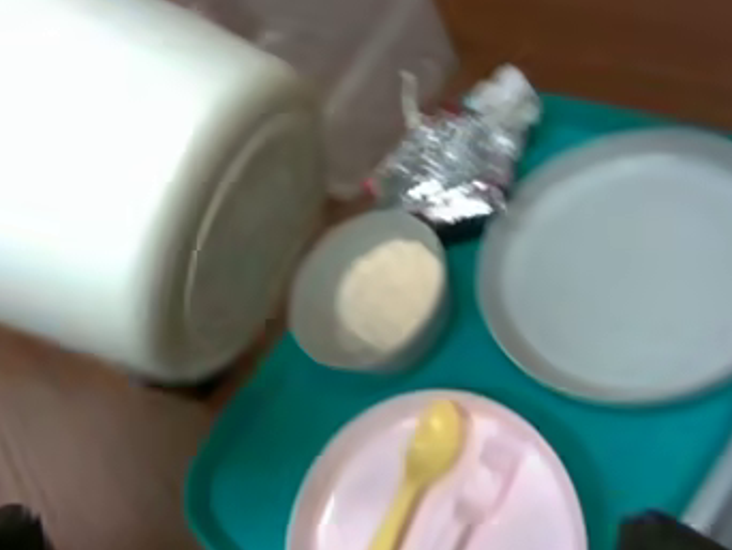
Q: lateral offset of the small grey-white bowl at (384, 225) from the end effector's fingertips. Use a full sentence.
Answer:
The TCP must translate sideways to align with the small grey-white bowl at (384, 225), by 3.8cm right.
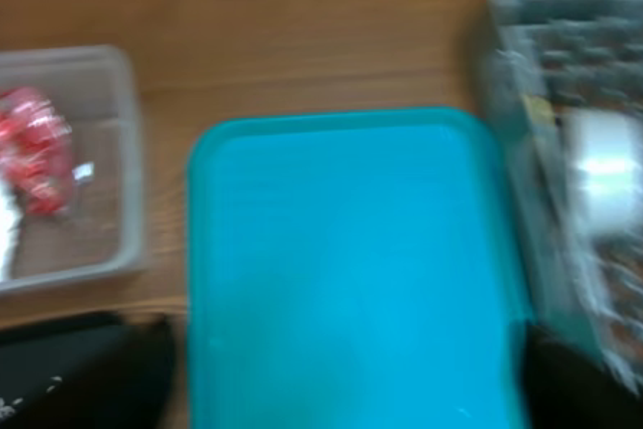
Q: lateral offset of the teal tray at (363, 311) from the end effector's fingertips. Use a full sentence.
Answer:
The TCP must translate sideways to align with the teal tray at (363, 311), by 1.3cm right.
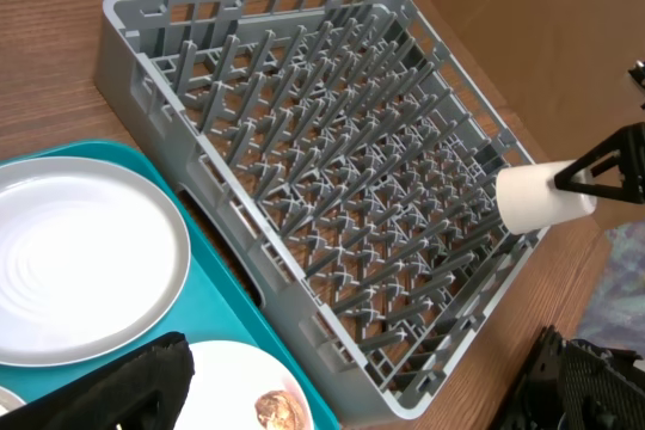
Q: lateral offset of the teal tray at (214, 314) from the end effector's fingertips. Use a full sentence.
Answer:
The TCP must translate sideways to align with the teal tray at (214, 314), by 16.1cm left.
